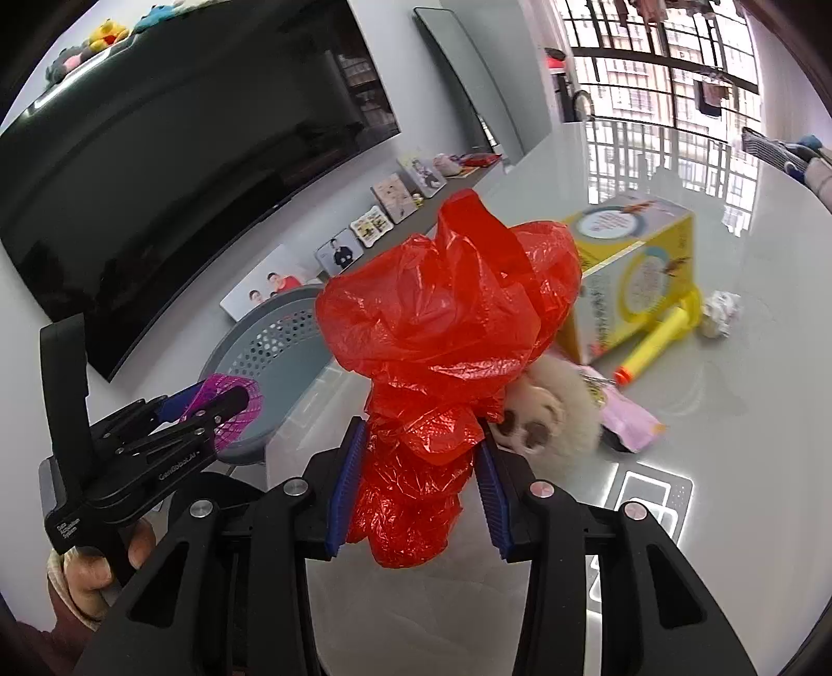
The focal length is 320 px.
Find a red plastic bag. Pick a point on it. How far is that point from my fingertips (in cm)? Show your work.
Where the fingertips would meet: pixel (421, 442), depth ≈ 12.9 cm
Red plastic bag: pixel (443, 320), depth ≈ 9.1 cm
Ahead = object depth − fingertip depth = 9.1 − 12.9 = -3.8 cm
Right of the fingertips ≈ 0.6 cm
Down from the fingertips ≈ -4.6 cm
Straight-line distance = √(ahead² + right² + down²) = √((-3.8)² + 0.6² + (-4.6)²) = 6.0 cm
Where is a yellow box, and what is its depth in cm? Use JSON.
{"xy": [634, 240], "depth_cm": 13.7}
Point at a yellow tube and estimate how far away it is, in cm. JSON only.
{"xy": [683, 317], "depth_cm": 15.6}
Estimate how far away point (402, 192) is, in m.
1.242
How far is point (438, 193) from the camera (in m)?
1.359
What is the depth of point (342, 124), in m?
0.936
